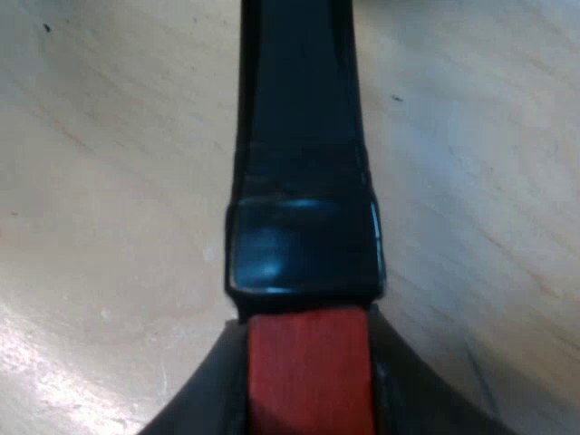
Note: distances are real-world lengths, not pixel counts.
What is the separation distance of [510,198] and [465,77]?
0.147ft

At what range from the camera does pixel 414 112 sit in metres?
0.184

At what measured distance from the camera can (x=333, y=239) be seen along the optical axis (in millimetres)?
92

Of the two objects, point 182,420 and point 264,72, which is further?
point 264,72

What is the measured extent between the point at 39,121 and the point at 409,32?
0.432ft

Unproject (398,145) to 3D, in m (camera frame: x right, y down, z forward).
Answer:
(0.033, -0.027, 0.181)

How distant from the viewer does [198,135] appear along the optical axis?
0.187m

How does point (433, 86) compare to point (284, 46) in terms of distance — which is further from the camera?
point (433, 86)

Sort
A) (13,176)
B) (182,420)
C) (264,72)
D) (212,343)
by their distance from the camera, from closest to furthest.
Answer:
(182,420) → (264,72) → (212,343) → (13,176)

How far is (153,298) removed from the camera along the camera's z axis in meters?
0.171

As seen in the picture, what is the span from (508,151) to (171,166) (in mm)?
110

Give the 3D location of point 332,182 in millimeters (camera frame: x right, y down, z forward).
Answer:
(6, -8, 94)

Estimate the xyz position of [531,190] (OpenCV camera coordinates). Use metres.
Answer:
(0.073, -0.011, 0.174)

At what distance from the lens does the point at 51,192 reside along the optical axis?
18.4cm

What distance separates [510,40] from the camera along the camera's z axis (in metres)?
0.190

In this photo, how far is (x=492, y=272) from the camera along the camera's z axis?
16.7 cm

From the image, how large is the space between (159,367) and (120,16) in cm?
12.7

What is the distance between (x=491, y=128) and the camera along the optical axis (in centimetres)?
18.1

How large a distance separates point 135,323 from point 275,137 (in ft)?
0.318

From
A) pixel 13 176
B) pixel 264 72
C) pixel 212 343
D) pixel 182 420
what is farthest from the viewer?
pixel 13 176

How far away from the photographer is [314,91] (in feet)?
0.323

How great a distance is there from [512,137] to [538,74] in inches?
0.99

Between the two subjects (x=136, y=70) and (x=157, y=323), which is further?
(x=136, y=70)
